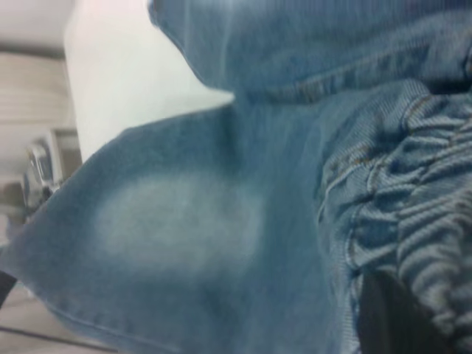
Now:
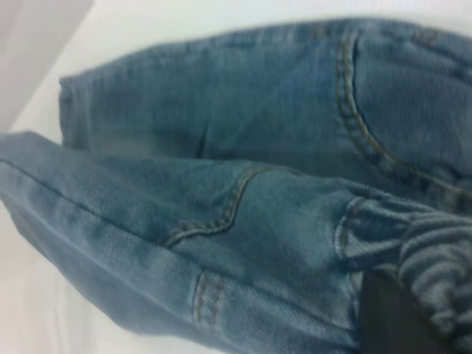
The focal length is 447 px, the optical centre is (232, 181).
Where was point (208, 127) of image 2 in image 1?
out of view
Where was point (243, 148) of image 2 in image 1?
out of view
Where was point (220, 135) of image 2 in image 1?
out of view
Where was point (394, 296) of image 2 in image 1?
on the gripper
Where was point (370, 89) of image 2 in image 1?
out of view
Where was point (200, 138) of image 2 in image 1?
out of view
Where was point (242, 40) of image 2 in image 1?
out of view
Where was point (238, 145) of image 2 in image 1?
out of view
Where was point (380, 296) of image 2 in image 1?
on the gripper
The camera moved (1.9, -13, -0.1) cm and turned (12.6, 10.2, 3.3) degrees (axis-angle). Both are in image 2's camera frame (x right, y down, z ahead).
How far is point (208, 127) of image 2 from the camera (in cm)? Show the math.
In image 1: out of view, so can't triangulate
Estimated depth ≈ 30.7 cm
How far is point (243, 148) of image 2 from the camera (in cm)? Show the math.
In image 1: out of view, so can't triangulate
Estimated depth ≈ 28.2 cm
